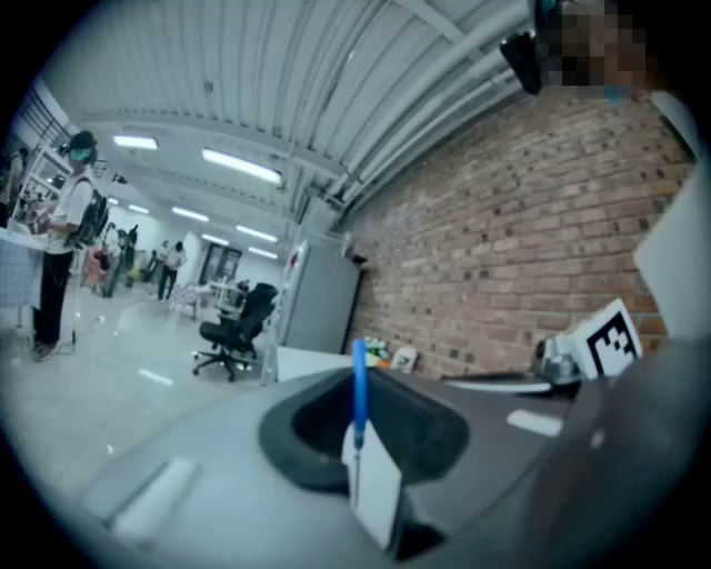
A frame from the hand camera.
Range to the spot at pixel x=306, y=151? -> approximately 1.75 m
What depth does the camera see the spot at pixel x=260, y=327 at? -> approximately 2.10 m
Find out if the blue handle located at x=359, y=382 is farther than 0.05 m from the camera -> yes
Quick one: depth of the spot at pixel x=266, y=276? -> approximately 4.66 m
What depth does the camera see the spot at pixel x=363, y=208 at? -> approximately 2.07 m
Need the farther of the spot at pixel x=358, y=187 and the spot at pixel x=388, y=250 from the camera. -> the spot at pixel x=358, y=187
Estimate depth: the spot at pixel x=310, y=172. -> approximately 2.20 m
